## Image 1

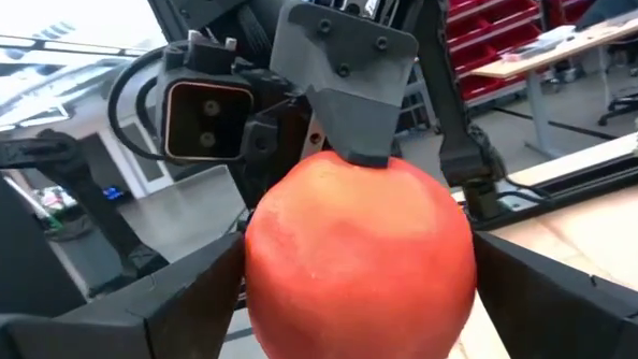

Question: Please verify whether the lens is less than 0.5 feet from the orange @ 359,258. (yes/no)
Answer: Yes.

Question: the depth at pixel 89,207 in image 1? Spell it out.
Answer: Two feet.

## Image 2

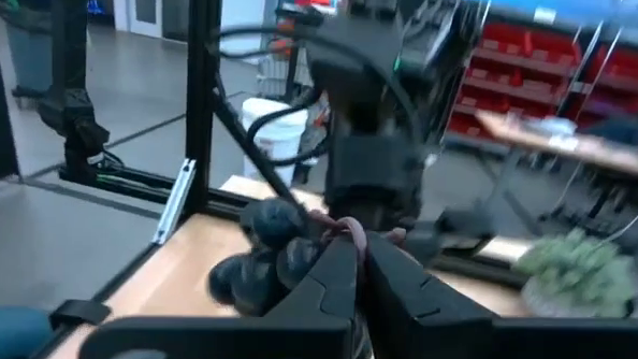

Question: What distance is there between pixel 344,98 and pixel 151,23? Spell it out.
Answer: Eighteen feet.

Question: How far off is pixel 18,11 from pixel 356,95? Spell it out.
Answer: Thirteen feet.

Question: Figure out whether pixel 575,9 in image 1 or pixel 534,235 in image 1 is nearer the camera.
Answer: Pixel 534,235 in image 1.

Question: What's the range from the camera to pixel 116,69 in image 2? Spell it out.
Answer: Fourteen feet.

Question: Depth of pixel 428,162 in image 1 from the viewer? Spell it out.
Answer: Ten feet.

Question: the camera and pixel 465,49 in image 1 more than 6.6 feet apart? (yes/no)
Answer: Yes.

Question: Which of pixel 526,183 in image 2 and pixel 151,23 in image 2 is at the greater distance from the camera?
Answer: Pixel 151,23 in image 2.

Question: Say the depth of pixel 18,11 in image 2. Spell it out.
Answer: Nine feet.

